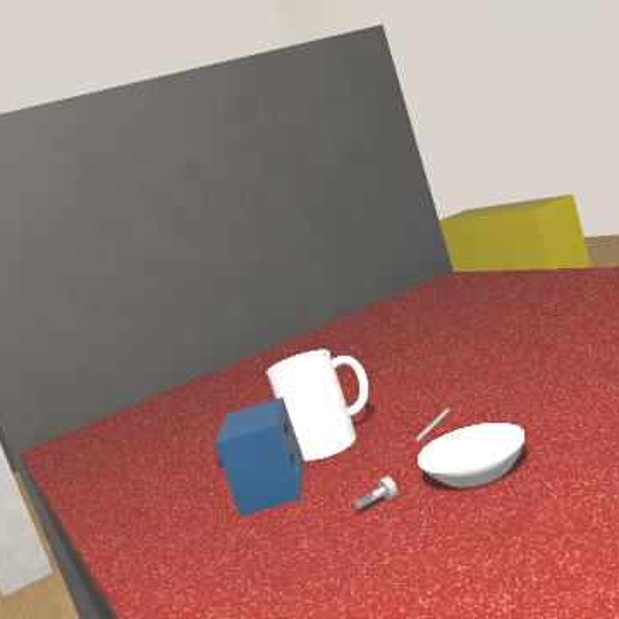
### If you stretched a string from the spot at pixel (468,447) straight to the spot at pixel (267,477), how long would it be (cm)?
19 cm

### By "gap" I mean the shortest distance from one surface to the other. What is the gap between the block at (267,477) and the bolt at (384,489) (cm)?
9 cm

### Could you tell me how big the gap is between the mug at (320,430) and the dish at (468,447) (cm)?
15 cm

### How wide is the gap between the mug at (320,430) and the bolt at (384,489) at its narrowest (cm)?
15 cm

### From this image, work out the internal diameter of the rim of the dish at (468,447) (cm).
10 cm

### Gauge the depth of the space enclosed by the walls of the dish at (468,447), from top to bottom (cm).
2 cm

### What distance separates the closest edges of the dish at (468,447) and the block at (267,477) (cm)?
13 cm

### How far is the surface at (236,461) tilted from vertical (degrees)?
0°

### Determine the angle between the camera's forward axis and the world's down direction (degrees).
80°

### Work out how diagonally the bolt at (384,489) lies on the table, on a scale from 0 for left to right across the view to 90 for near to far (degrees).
27°

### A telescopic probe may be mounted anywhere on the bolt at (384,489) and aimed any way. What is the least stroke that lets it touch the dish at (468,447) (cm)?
3 cm

